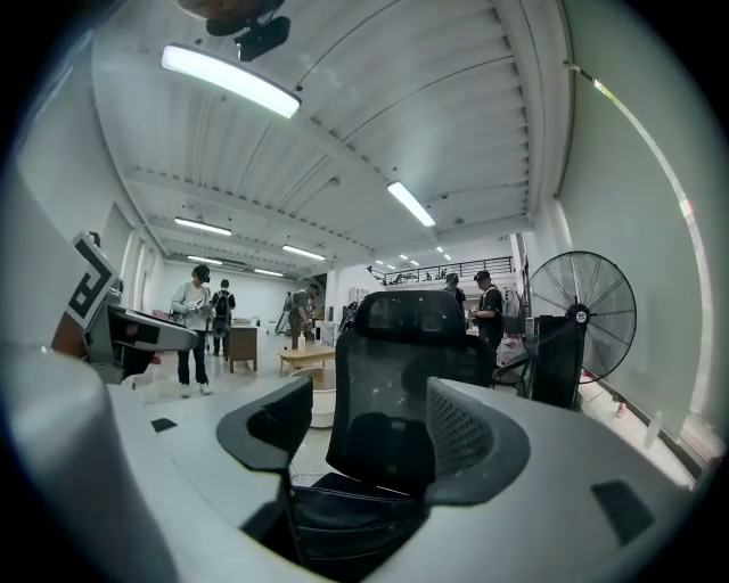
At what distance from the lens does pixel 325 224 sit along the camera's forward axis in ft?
11.71

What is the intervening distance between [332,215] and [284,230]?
4.666ft

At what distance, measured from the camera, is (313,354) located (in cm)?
248.0

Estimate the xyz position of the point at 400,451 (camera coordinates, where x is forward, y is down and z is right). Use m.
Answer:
(0.426, 0.494, 0.099)

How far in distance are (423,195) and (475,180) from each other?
0.83 meters

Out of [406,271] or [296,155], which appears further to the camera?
[406,271]

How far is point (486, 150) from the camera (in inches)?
57.60

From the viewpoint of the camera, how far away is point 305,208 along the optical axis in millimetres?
2940

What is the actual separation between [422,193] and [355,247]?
2.49 meters

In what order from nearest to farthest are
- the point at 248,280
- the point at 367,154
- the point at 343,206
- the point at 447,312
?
the point at 447,312 < the point at 367,154 < the point at 343,206 < the point at 248,280

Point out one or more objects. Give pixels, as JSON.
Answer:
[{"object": "bag", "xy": [342, 520]}]

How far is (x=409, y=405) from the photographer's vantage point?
0.48 m

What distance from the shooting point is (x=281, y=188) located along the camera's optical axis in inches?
91.69

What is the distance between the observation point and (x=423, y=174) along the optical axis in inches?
80.85

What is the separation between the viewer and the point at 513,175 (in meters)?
1.71

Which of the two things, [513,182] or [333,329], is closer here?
[513,182]

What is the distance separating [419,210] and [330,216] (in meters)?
1.78

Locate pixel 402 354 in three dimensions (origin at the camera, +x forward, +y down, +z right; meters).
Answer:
(0.546, 0.200, 0.111)
